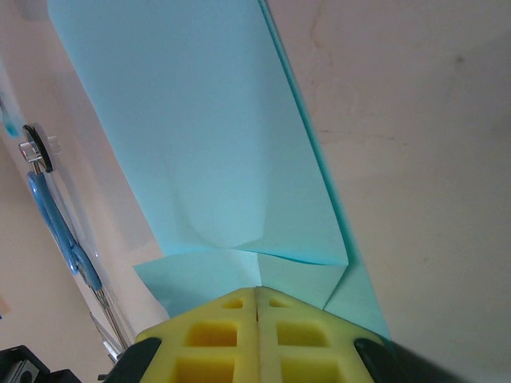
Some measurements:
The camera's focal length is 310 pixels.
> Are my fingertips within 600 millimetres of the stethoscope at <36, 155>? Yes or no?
yes
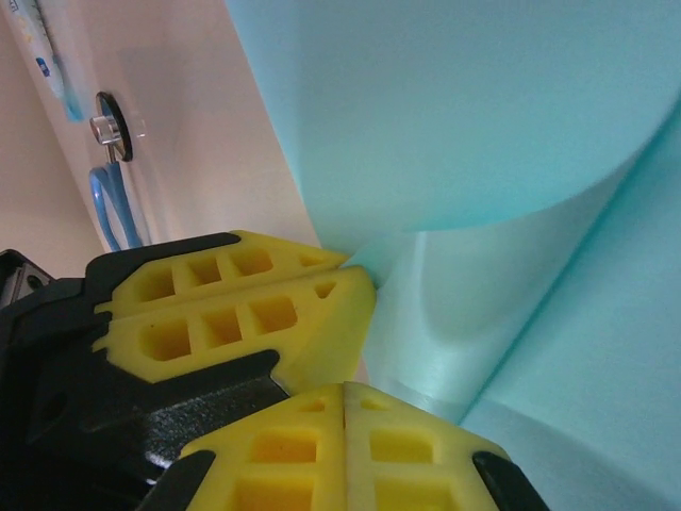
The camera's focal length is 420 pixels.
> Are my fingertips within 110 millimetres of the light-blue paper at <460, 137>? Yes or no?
yes
